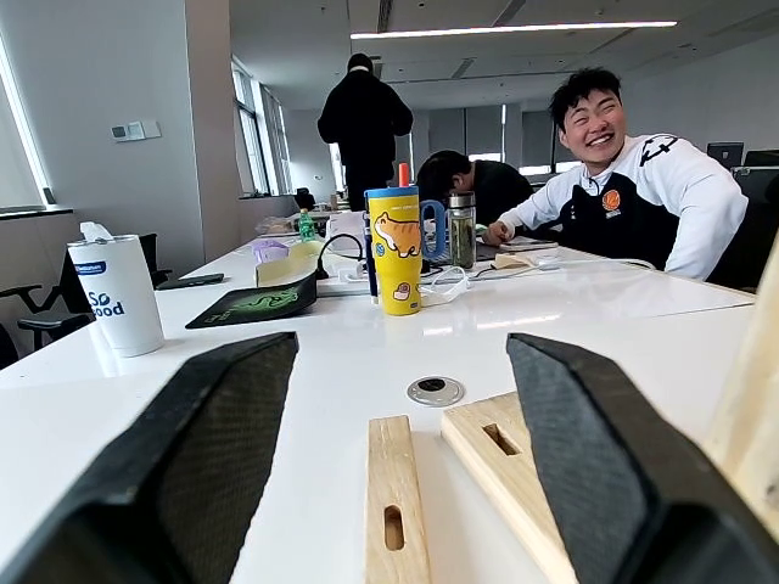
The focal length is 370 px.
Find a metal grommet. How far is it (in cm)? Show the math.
Position in the image: (440, 392)
Endpoints: (407, 392), (464, 392)
Apparent span = 464 - 407 = 57 px
Physical span ~ 5.8 cm
Depth = focal length * physical span / apparent span = 370 * 5.8 / 57 = 37.6 cm
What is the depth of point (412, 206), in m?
0.579
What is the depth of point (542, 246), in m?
1.097
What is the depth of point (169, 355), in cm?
54.0
